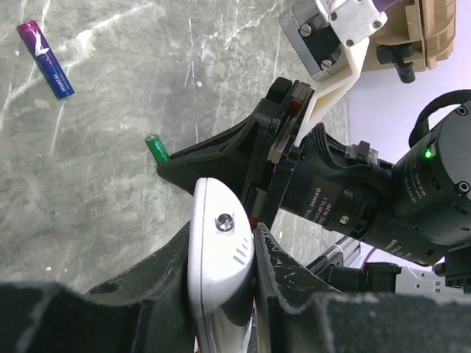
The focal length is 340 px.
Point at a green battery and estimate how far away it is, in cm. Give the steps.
Pixel: (154, 143)
Opposite edges: (150, 134), (164, 162)
Apparent size = √((164 − 150)² + (162 − 134)²) = 31 px
True size ≈ 2.5 cm
Depth = focal length × true size / apparent size = 340 × 2.5 / 31 = 27.4 cm
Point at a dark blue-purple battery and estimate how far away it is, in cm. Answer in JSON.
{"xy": [31, 34], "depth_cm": 18.6}
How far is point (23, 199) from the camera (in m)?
0.19
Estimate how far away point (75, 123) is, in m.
0.21
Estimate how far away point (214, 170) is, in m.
0.24
